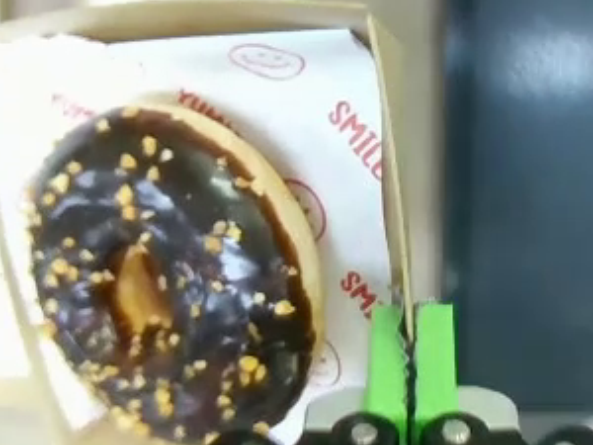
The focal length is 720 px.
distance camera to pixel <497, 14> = 37.9 cm
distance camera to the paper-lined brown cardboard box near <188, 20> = 14.8 cm
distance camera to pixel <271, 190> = 14.3 cm
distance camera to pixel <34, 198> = 16.3 cm
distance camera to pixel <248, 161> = 14.3 cm
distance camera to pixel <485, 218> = 41.5 cm
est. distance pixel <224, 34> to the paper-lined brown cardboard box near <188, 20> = 1.0 cm
